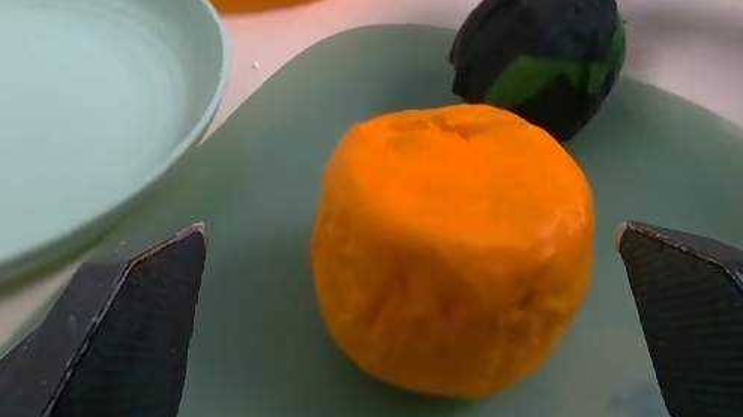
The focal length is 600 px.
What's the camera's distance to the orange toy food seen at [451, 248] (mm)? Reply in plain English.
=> In this image, the depth of the orange toy food seen at [451, 248] is roughly 112 mm.
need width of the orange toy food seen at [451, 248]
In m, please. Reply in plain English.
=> The breadth of the orange toy food seen at [451, 248] is about 0.061 m.
